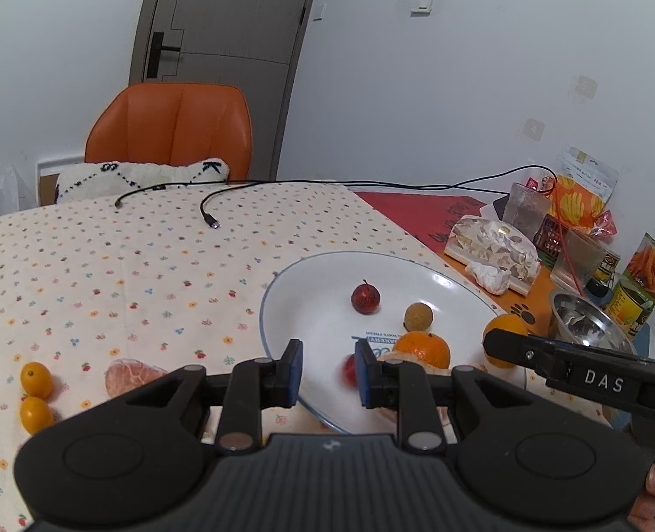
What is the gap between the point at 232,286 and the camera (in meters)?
0.284

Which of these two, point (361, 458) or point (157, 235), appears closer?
point (361, 458)

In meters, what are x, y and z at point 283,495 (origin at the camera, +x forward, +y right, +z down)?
(0.045, -0.008, 0.039)

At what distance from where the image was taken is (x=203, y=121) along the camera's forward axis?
75.8 centimetres

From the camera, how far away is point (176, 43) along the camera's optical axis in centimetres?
114.6

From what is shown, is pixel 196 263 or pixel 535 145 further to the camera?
pixel 535 145

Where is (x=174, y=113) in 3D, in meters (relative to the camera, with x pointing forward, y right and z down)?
(0.746, -0.423, -0.424)

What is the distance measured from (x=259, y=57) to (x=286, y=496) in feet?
5.976

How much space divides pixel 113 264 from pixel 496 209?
65.5 cm

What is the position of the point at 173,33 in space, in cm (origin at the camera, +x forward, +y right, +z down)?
(110.6, -73.6, -110.9)

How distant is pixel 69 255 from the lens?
0.264 metres

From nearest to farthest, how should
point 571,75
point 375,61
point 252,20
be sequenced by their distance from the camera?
point 571,75, point 375,61, point 252,20

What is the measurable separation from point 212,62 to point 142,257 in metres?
1.485

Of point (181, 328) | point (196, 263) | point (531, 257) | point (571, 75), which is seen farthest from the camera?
point (571, 75)

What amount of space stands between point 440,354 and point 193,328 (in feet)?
0.604

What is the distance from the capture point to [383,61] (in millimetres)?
1060

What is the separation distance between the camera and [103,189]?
0.615 metres

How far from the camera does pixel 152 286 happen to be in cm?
25.9

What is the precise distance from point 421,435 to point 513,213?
505mm

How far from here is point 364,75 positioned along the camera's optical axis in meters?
1.155

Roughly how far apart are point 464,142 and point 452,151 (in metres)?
0.054

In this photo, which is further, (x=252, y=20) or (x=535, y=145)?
(x=252, y=20)

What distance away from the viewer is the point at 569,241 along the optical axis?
0.432m
